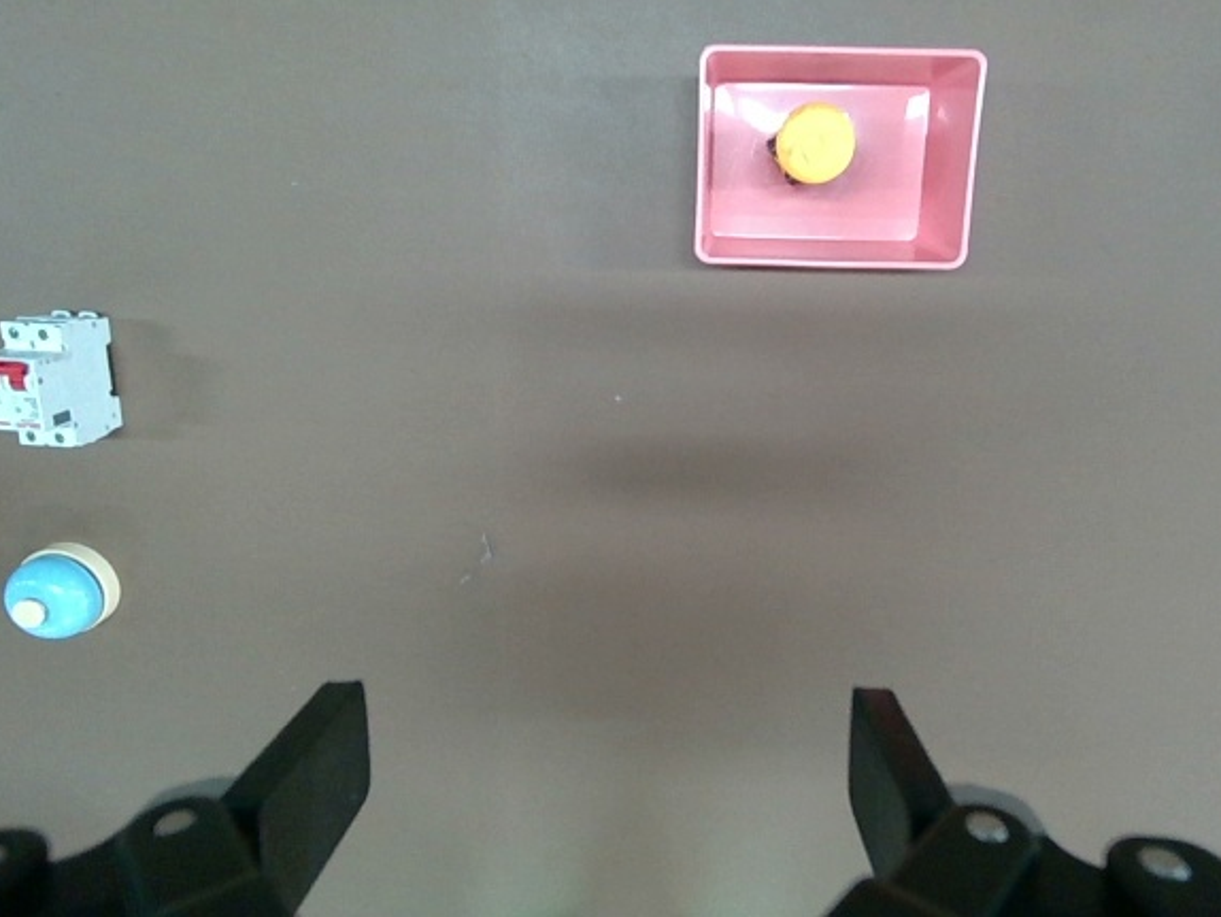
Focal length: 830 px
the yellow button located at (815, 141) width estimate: 4 centimetres
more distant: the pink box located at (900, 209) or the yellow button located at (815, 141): the pink box
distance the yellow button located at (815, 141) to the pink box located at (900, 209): 11 centimetres
